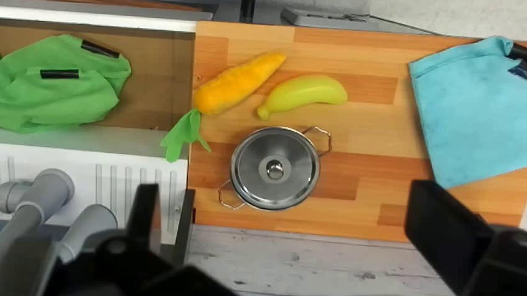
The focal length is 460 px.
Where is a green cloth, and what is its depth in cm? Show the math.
Position in the image: (39, 85)
Edges: (33, 43), (46, 127)
Size in the image = √((46 − 33)² + (127 − 43)²) = 85 px
True size ≈ 11.0 cm
Depth = focal length × true size ÷ size in the image = 460 × 11.0 ÷ 85 = 59.5 cm
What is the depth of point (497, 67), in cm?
46.0
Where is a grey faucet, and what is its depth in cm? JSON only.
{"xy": [54, 187], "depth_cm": 53.4}
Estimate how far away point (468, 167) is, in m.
0.507
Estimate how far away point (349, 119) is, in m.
0.517
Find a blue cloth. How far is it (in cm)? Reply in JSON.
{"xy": [488, 116], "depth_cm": 48.4}
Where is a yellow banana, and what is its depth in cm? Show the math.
Position in the image: (305, 95)
Edges: (263, 101), (342, 86)
Size in the image = √((342 − 263)² + (101 − 86)²) = 80 px
True size ≈ 8.5 cm
Depth = focal length × true size ÷ size in the image = 460 × 8.5 ÷ 80 = 48.9 cm
